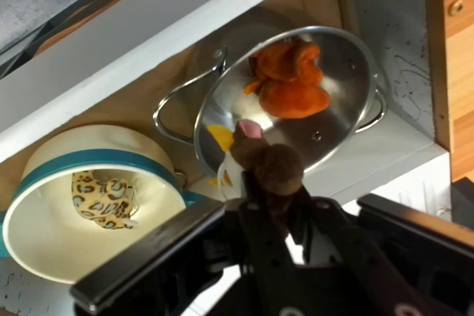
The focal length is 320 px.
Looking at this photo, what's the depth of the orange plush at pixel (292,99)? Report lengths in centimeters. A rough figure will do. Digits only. 22
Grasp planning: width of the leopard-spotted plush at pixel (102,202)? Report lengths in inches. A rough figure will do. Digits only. 2
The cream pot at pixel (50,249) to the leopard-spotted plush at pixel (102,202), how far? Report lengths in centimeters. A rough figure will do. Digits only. 6
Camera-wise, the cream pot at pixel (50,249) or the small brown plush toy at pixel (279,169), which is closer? small brown plush toy
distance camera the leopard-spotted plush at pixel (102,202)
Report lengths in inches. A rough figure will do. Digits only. 10
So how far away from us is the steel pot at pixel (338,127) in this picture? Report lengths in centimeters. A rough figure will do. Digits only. 24
